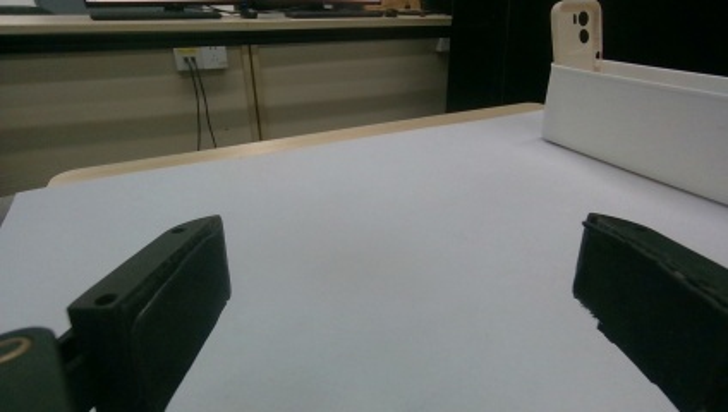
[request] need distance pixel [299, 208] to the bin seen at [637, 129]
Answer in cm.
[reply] roughly 35.1 cm
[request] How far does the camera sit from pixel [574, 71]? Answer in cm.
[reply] roughly 42.2 cm
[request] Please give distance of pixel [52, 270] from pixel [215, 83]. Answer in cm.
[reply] roughly 126.1 cm
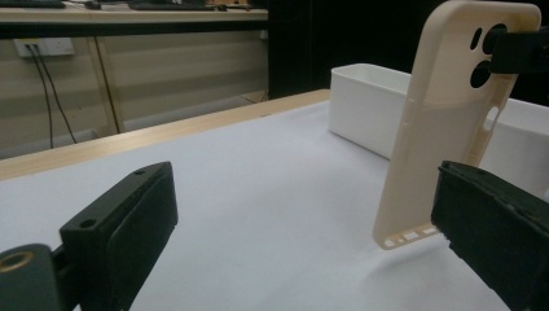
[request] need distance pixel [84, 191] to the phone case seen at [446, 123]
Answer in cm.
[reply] roughly 33.2 cm
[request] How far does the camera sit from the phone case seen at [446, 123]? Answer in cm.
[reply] roughly 18.6 cm
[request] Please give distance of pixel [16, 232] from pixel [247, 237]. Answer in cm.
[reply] roughly 19.7 cm
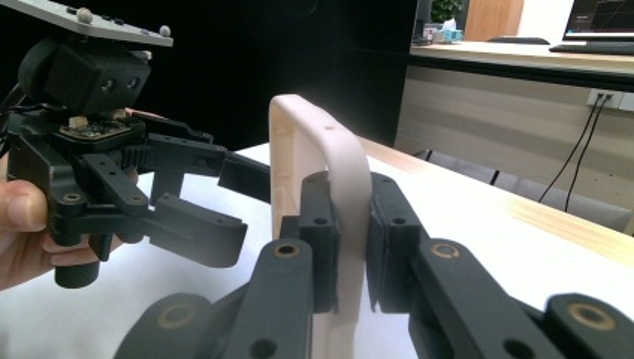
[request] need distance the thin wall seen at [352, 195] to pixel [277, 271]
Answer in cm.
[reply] roughly 3.5 cm
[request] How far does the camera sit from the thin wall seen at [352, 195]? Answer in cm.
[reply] roughly 8.8 cm
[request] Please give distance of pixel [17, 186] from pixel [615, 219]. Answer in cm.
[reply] roughly 161.3 cm
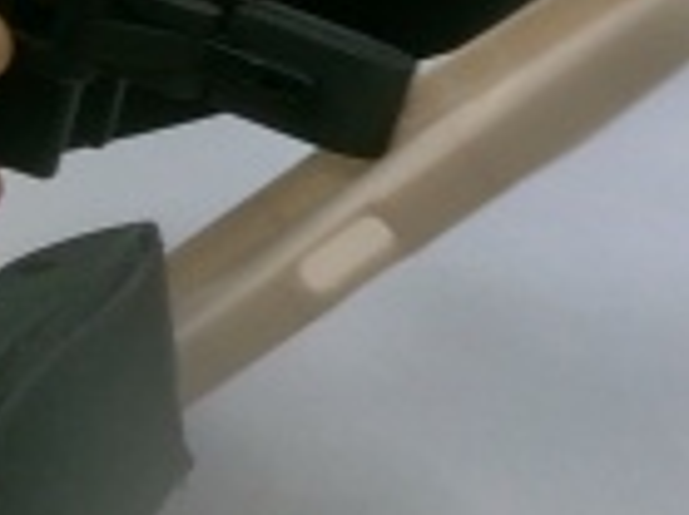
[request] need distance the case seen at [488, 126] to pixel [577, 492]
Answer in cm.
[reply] roughly 12.6 cm
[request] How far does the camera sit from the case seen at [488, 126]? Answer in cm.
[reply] roughly 22.2 cm
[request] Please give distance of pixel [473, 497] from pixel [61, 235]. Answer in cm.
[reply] roughly 24.9 cm
